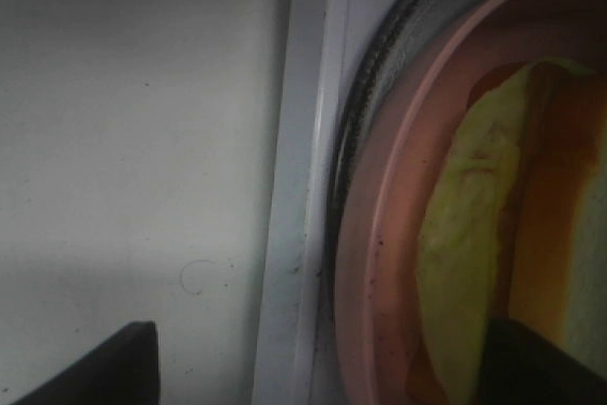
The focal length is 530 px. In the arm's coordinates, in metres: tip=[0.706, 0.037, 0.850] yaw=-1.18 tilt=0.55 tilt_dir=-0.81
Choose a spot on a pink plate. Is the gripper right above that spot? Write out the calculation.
Pink plate: at (591, 24)
Going straight down, the gripper lands at: (183, 260)
Offset right in the picture ≈ 0.124 m
Offset up in the picture ≈ 0.087 m
Picture right, in the arm's axes = (cos(yaw), sin(yaw)) = (cos(-1.18), sin(-1.18)) = (0.381, -0.925)
Picture up, in the arm's axes = (-sin(yaw), cos(yaw)) = (0.925, 0.381)
Move = offset right × picture right + offset up × picture up = 0.124 × (0.381, -0.925) + 0.087 × (0.925, 0.381) = (0.128, -0.082) m
New position = tip + move = (0.706, 0.037) + (0.128, -0.082) = (0.834, -0.045) m
Distance to move = √(0.128² + (-0.082)²) = 0.152 m
Lined up (within 0.02 m)? 0.152 ≥ 0.02, so no
